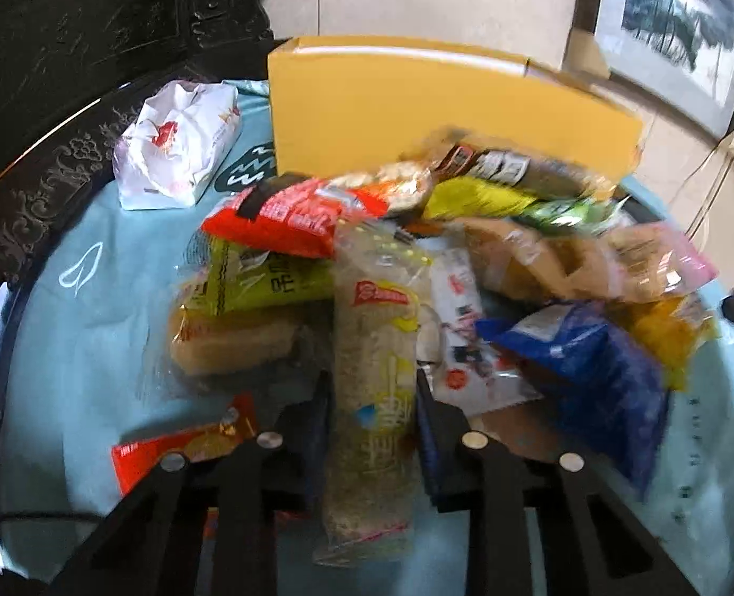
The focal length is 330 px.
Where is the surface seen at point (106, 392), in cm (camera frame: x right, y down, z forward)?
(-13.9, 5.1, 12.7)

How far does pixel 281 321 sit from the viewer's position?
5.32 inches

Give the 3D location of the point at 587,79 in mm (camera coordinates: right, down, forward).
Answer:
(457, -453, 444)

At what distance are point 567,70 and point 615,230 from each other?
0.524m

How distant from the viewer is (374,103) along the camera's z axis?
184 millimetres

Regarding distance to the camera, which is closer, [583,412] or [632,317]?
[583,412]

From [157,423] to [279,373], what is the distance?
0.070m

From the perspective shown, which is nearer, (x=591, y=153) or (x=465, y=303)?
(x=465, y=303)

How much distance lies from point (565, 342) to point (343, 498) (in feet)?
0.336

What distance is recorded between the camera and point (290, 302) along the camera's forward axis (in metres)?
0.133

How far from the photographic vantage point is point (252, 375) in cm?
15.1

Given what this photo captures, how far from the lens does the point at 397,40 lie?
1.018 feet

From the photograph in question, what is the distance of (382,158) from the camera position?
8.56 inches

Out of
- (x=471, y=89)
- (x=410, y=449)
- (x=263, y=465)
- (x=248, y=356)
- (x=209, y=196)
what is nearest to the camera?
(x=263, y=465)

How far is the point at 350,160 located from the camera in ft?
0.713

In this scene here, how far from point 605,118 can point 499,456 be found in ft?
0.910

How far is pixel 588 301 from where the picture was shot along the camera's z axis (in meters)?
0.148

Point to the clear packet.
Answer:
(370, 383)
